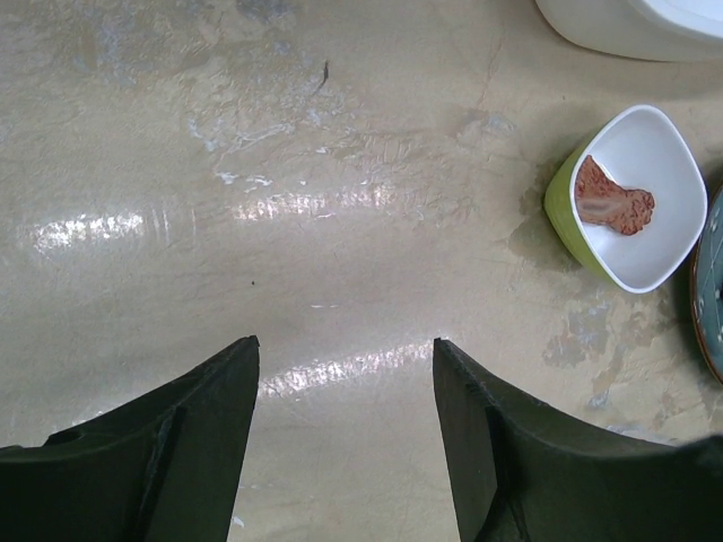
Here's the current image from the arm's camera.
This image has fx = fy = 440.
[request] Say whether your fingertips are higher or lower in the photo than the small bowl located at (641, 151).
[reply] lower
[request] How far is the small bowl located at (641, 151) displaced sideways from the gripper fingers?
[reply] 19.2 cm to the right
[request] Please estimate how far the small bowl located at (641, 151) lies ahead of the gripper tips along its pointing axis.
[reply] 17.4 cm
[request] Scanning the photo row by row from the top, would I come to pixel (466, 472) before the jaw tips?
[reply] no
